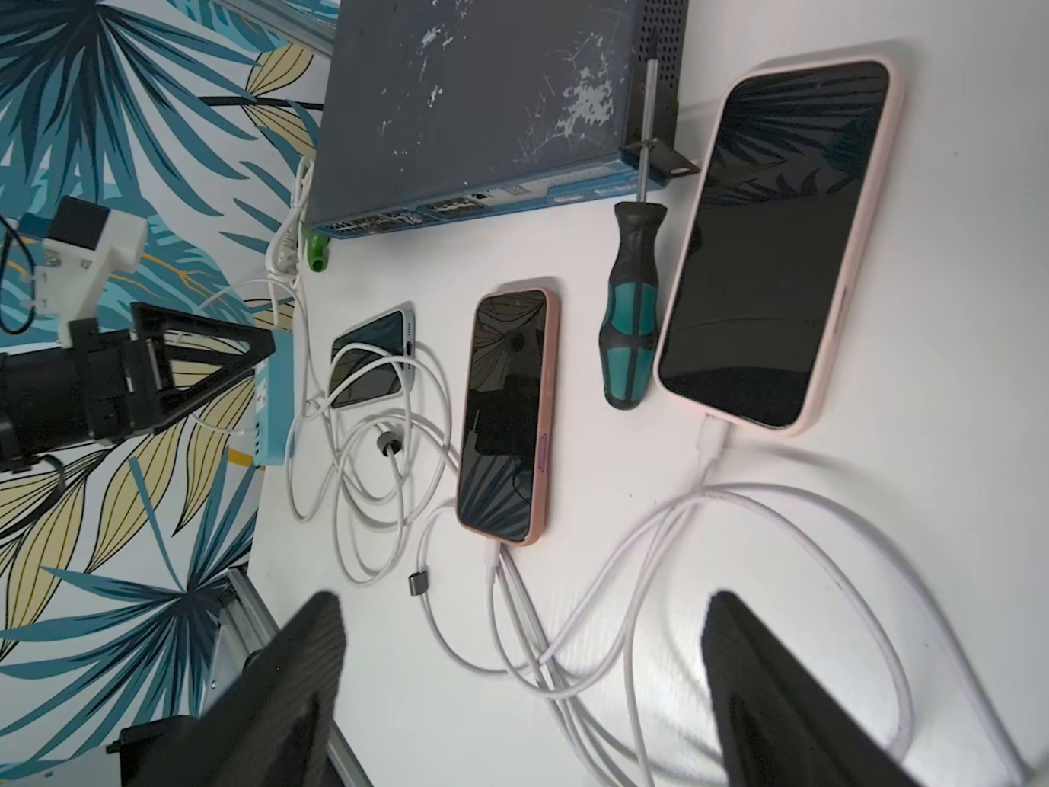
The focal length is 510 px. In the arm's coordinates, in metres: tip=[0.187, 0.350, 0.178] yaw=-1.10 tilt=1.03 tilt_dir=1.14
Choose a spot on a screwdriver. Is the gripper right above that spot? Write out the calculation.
Screwdriver: at (631, 324)
Spot straight below the gripper: (816, 548)
Error right in the picture ≈ -0.064 m
Error up in the picture ≈ 0.093 m
Picture right, in the arm's axes = (cos(yaw), sin(yaw)) = (cos(-1.10), sin(-1.10)) = (0.454, -0.891)
Picture up, in the arm's axes = (-sin(yaw), cos(yaw)) = (0.891, 0.454)
Move = error right * picture right + error up * picture up = -0.064 * (0.454, -0.891) + 0.093 * (0.891, 0.454) = (0.054, 0.099) m
New position = tip + move = (0.187, 0.350) + (0.054, 0.099) = (0.241, 0.449) m
Distance to move = sqrt(0.054^2 + 0.099^2) = 0.113 m
Lined up (within 0.02 m)? 0.113 >= 0.02, so no
